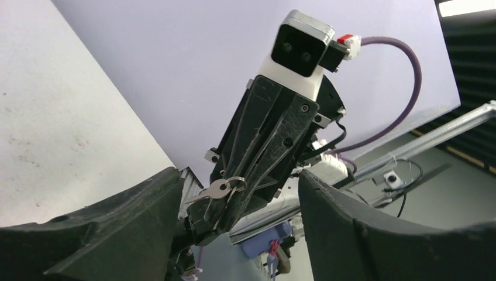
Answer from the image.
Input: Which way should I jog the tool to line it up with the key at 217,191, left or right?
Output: left
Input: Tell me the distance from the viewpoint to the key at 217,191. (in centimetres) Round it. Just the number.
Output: 16
